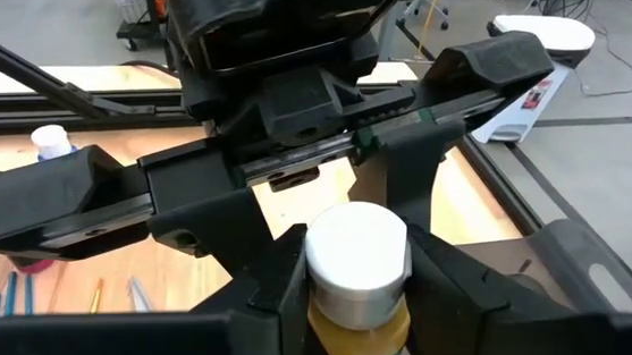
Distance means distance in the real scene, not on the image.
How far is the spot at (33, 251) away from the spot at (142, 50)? 253.5 cm
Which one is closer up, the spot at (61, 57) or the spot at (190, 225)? the spot at (190, 225)
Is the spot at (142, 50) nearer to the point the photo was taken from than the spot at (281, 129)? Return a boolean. false
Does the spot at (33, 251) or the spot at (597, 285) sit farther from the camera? the spot at (597, 285)
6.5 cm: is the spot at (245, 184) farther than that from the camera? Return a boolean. true
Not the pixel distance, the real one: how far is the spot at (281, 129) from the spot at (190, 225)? 3.7 cm
